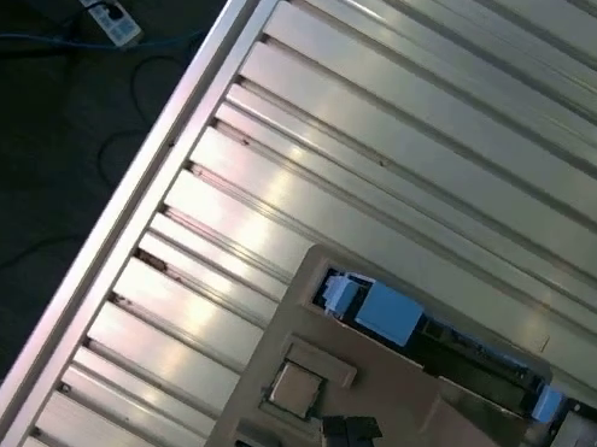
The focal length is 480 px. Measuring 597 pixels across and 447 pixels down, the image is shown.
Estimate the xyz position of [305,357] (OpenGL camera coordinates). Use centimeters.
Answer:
(0.6, -10.1, -35.4)

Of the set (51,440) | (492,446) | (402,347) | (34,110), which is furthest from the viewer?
(34,110)

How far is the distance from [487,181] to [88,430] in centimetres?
37.2

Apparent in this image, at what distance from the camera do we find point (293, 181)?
385mm

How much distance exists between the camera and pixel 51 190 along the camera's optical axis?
122.9 centimetres

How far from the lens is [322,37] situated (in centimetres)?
39.7

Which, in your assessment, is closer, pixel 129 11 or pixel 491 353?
pixel 491 353

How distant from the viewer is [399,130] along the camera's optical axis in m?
0.39

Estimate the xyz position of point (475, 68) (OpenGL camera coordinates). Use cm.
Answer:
(14.5, 12.7, -39.3)

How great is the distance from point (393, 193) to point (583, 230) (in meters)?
0.16

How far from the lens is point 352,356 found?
0.36m

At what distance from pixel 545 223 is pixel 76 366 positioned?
0.39 meters

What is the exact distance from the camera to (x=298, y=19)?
398mm

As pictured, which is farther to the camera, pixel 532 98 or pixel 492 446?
pixel 532 98

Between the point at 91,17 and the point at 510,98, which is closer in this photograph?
the point at 510,98

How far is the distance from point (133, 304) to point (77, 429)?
10.6cm

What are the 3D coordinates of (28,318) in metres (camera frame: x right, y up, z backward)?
(-0.679, -0.240, -1.205)

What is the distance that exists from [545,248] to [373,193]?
0.482 feet

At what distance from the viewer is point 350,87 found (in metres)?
0.39

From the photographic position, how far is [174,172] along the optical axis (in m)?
0.39

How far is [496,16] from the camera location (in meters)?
0.40

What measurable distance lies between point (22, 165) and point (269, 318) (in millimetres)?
1117

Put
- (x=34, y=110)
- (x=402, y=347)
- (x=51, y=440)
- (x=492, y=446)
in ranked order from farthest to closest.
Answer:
(x=34, y=110) → (x=51, y=440) → (x=492, y=446) → (x=402, y=347)
